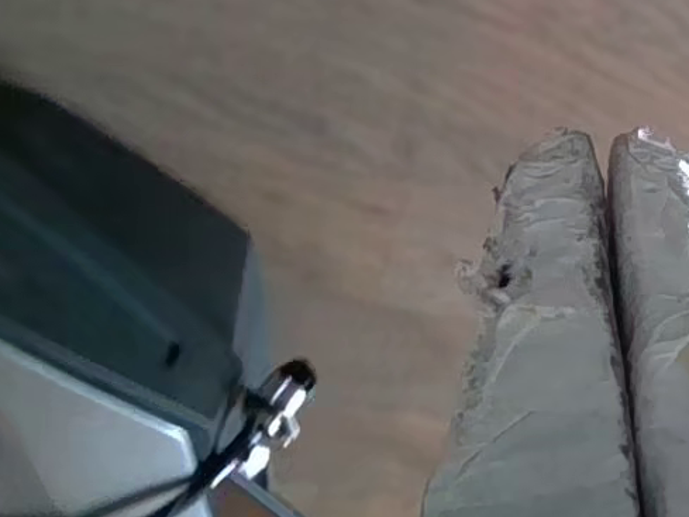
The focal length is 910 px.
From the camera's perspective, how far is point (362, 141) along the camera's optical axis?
594mm

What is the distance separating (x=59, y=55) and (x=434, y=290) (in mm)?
298

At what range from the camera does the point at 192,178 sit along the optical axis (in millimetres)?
630

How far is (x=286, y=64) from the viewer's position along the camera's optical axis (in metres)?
0.559

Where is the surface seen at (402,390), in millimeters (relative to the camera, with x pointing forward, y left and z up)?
(781, -51, -113)

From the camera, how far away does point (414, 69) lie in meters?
0.551

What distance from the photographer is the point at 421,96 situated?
0.565 meters

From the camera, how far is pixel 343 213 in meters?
0.641

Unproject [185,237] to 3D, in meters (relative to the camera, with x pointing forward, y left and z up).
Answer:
(0.580, 0.093, 0.013)

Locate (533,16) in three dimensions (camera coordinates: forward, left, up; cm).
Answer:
(51.6, -11.0, 14.0)

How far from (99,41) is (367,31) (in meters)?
0.154

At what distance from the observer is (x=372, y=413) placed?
0.807 m

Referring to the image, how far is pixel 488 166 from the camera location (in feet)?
1.966

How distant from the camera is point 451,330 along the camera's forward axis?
720 mm

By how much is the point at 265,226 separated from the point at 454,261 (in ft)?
0.445

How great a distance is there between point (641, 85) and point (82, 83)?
13.36 inches
